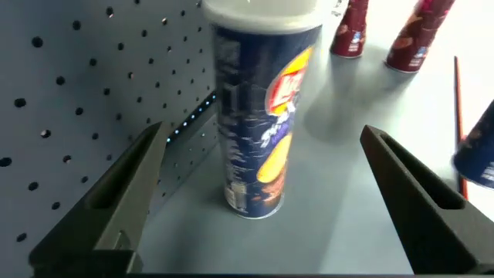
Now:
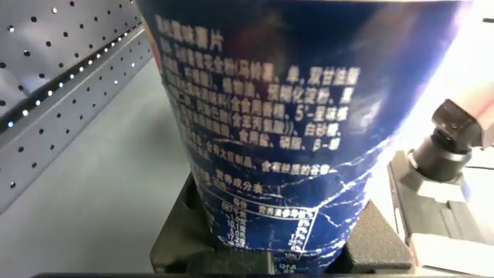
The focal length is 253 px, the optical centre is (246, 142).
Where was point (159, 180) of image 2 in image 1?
[313, 151]
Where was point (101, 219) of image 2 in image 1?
hidden
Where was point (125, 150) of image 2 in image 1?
hidden
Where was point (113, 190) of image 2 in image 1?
hidden
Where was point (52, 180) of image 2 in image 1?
hidden
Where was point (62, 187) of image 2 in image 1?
hidden
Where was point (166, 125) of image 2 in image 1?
[313, 109]
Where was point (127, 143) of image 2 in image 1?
hidden
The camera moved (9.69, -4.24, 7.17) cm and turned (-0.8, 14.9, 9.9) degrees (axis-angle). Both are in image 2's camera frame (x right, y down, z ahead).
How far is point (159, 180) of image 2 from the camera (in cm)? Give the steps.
Match in image 1: (313, 151)
Lens distortion: small
Corrected for the turn = (313, 151) rotated by (0.8, -14.9, -9.9) degrees = (246, 142)
Disparity in x = 246 - 159 = 87 px
Pixels from centre = 246 - 246 = 0 px
Depth = (focal length * move right - pixels from centre * move ahead) / disparity = (253 * 9.69 - 0 * 7.17) / 87 = (2451.57 - 0) / 87 = 2451.57 / 87 = 28.2 cm
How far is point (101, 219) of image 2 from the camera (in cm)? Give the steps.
Match in image 1: hidden, so can't triangulate
Depth ~ 24.1 cm
